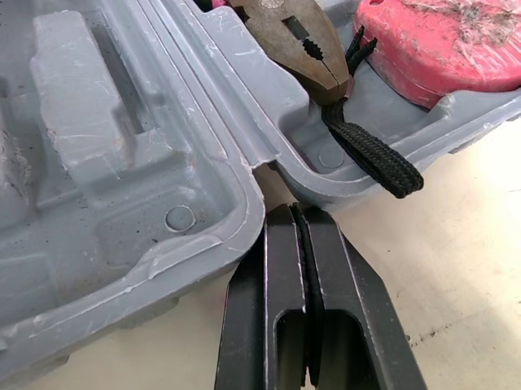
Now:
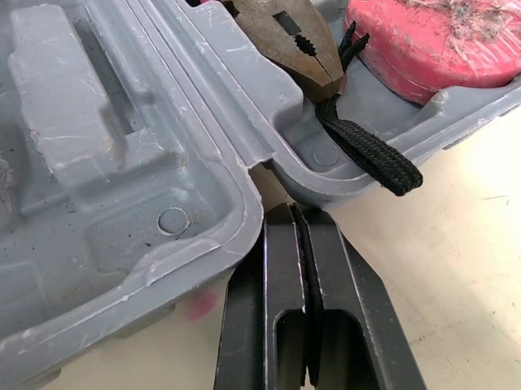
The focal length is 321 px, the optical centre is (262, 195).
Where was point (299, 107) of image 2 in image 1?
moved
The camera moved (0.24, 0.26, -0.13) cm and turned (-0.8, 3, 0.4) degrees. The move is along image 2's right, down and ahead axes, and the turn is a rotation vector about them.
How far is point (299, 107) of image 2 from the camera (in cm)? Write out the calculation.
Same point in image 1: it moved, so can't triangulate
Depth by eye ≈ 9.4 cm
